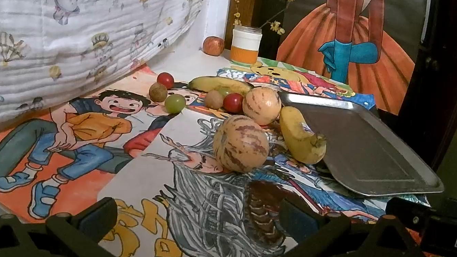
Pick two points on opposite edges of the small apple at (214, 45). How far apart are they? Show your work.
Physical size ≈ 6.4 cm
Opposite edges: (203, 44), (224, 47)
Size in the image = √((224 − 203)² + (47 − 44)²) = 21 px
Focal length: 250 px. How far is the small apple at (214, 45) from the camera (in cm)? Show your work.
Distance = focal length × physical size / size in the image = 250 × 6.4 / 21 = 76.2 cm
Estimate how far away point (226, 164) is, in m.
0.226
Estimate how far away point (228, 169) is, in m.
0.243
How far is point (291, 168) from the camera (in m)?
0.250
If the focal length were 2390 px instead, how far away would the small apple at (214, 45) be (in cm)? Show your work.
Distance = focal length × physical size / size in the image = 2390 × 6.4 / 21 = 728.4 cm
